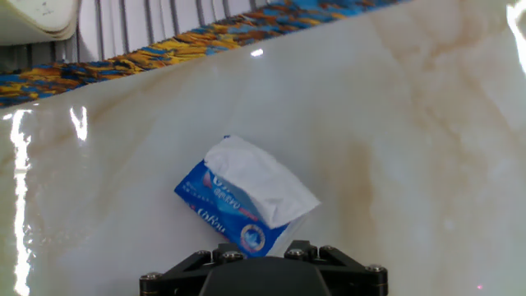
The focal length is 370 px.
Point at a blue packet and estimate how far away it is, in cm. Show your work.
Position in the image: (231, 215)
Edge pixels: (183, 179), (277, 244)
Apparent size = √((277 − 183)² + (244 − 179)²) = 114 px
True size ≈ 13.3 cm
Depth = focal length × true size ÷ apparent size = 370 × 13.3 ÷ 114 = 43.2 cm
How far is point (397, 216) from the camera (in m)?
0.444
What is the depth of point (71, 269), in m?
0.484
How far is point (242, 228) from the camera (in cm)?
41.8
